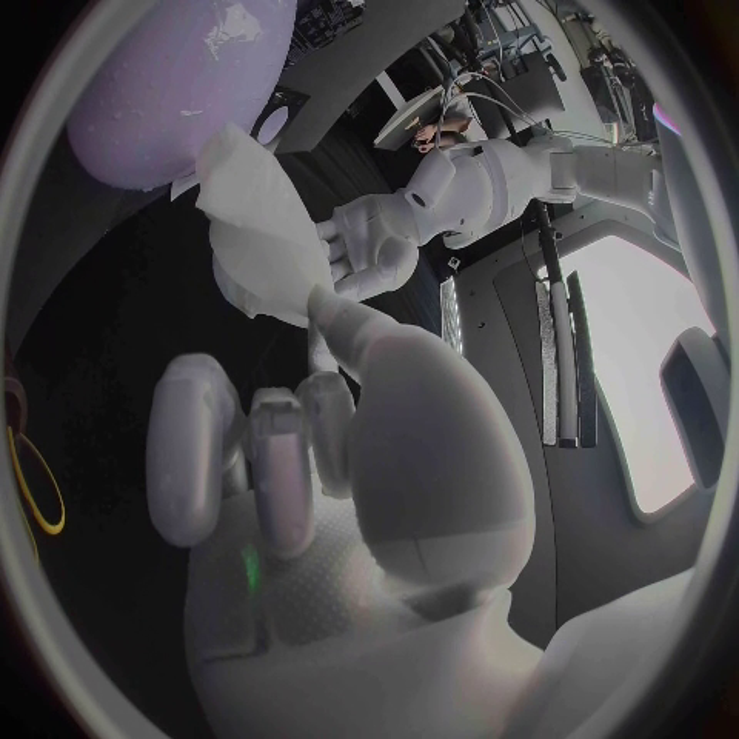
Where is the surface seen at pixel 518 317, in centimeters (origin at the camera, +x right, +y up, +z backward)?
(154.9, 40.6, -172.4)

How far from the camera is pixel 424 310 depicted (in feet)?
6.403

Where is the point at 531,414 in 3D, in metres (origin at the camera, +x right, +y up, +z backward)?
(1.233, -0.275, -1.214)

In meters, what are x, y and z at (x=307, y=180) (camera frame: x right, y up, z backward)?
(-0.327, 0.862, -0.977)

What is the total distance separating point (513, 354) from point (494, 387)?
0.316m

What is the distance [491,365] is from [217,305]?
2.015 metres

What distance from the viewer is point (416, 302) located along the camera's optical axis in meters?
1.832

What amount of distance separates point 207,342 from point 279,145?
42.9 centimetres

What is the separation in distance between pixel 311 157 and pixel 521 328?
6.895 feet

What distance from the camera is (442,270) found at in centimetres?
298.9

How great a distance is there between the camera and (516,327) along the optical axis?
1.688 meters

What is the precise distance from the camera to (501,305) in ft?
6.471

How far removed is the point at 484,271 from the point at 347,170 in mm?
2107

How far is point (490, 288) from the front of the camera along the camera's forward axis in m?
2.231

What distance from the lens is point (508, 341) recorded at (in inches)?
66.31

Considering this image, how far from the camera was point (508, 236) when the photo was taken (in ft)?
7.560

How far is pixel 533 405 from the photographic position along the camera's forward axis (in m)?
1.238
